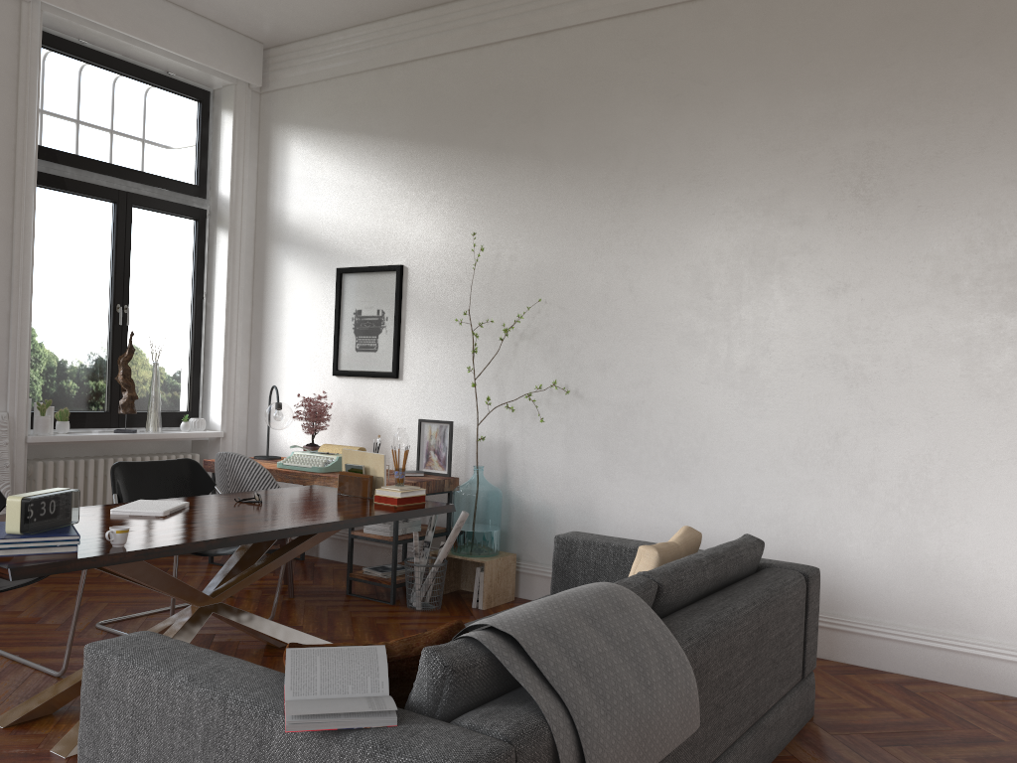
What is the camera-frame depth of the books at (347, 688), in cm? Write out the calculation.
Edge pixels: (284, 706), (397, 707)
True span across the line of sight ≈ 24.6 cm
Apparent span = √((397 − 284)² + (707 − 706)²) = 113 px
Focal length ≈ 880 px
Distance from the camera = focal length × true span / apparent span = 880 × 24.6 / 113 = 191.6 cm
